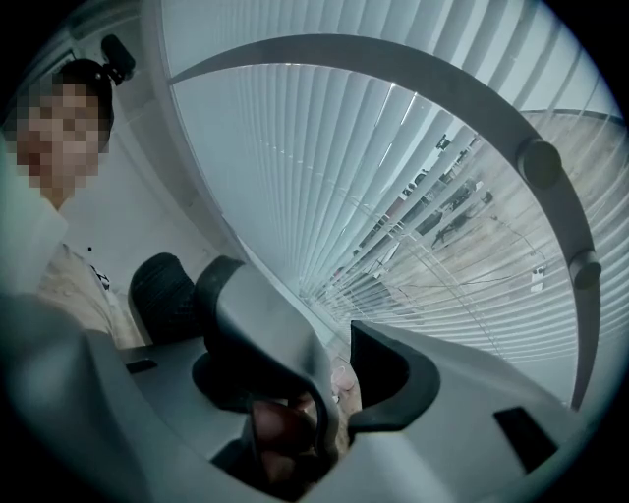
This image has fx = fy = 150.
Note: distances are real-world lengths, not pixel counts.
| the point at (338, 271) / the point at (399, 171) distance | 308 millimetres. |
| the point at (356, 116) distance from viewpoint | 128 millimetres. |
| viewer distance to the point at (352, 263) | 339 millimetres. |
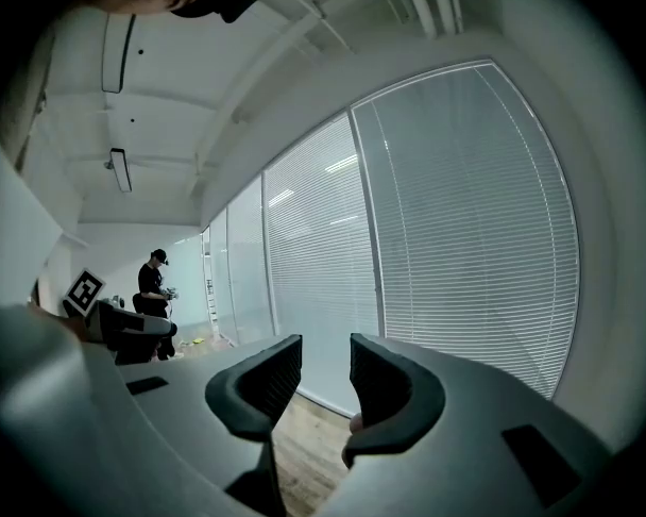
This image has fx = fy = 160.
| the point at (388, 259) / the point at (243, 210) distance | 1957 millimetres. |
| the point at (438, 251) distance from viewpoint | 696 millimetres. |
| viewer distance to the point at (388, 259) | 868 millimetres. |
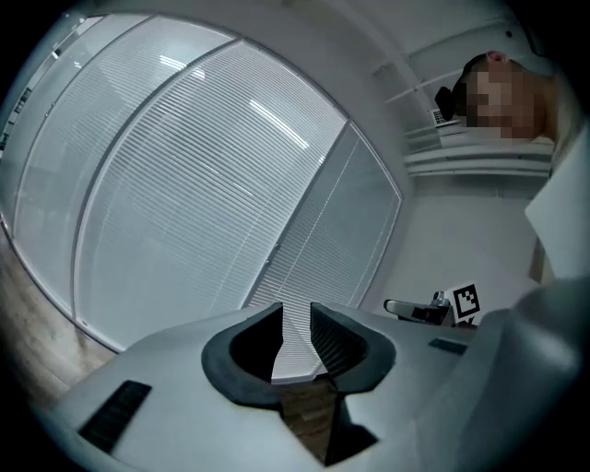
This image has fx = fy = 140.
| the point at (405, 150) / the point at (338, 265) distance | 1811 millimetres. |
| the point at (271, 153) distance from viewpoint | 740 millimetres. |
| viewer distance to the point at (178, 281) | 595 millimetres. |
